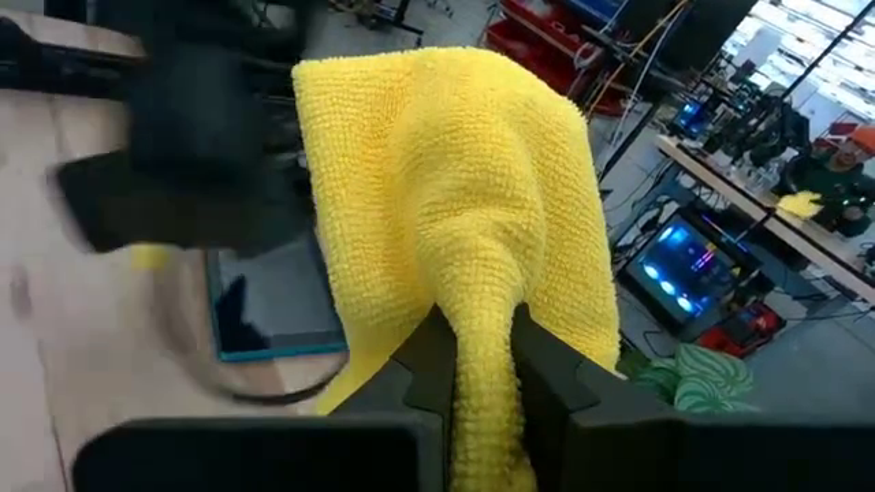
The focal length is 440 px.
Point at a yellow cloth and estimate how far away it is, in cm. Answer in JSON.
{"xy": [479, 358], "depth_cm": 8.1}
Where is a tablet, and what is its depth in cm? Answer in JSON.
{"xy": [275, 308], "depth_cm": 39.3}
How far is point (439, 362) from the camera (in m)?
0.071
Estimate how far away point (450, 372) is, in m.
0.068
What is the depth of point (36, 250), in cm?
33.2
